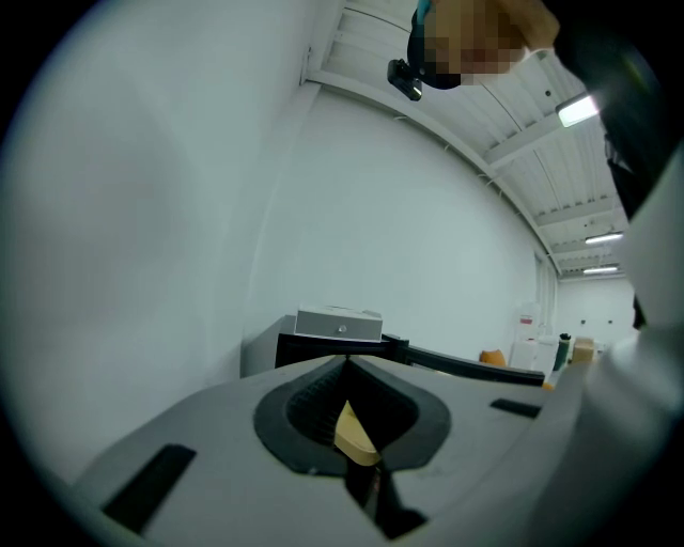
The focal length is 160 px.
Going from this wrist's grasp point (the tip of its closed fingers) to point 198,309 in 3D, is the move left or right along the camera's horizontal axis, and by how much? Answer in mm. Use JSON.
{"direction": "left", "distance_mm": 531}

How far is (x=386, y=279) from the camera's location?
868 mm

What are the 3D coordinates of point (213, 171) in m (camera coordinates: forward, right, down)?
(0.404, -0.437, -0.346)

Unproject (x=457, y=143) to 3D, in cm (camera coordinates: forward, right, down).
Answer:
(113.0, 114.1, -128.7)

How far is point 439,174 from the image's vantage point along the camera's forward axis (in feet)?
3.67

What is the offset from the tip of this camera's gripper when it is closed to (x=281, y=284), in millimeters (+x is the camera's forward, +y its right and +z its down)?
(588, -282, -2)

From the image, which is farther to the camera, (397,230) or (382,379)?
(397,230)

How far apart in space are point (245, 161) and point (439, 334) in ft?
4.92

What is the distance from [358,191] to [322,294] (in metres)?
0.61

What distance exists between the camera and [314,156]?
803 millimetres

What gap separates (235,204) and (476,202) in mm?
1954

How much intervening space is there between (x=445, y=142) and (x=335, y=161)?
127.6 centimetres

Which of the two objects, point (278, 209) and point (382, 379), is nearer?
point (382, 379)

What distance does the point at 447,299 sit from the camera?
1.00 meters

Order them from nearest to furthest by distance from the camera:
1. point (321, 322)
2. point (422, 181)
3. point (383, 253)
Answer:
point (321, 322) → point (383, 253) → point (422, 181)

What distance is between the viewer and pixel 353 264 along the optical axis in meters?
0.81

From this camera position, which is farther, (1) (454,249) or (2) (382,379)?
(1) (454,249)

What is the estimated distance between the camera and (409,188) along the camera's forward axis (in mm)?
990

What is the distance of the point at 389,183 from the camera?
94.0 centimetres

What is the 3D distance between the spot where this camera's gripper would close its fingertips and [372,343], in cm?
37.8

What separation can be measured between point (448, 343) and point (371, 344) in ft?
2.98

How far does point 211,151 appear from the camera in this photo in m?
0.35

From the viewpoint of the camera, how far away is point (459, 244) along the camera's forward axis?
1.09m

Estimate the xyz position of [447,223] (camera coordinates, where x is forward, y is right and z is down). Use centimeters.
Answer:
(107.2, 79.4, -37.8)

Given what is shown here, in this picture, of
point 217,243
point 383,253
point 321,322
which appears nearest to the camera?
point 321,322

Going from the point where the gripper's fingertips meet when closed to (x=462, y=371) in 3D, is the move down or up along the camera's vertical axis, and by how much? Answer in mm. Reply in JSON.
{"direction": "down", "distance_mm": 181}

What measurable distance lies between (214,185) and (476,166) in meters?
2.31
